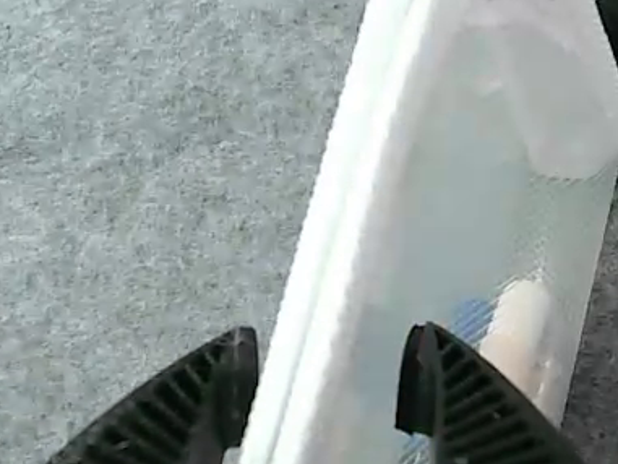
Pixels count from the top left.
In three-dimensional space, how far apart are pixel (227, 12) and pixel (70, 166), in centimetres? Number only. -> 6
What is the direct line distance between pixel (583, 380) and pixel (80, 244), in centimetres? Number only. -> 13
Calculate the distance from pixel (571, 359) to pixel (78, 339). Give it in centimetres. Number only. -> 12
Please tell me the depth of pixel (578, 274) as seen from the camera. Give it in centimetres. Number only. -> 17
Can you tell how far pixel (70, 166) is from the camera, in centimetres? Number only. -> 20
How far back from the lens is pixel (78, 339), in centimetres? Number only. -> 19
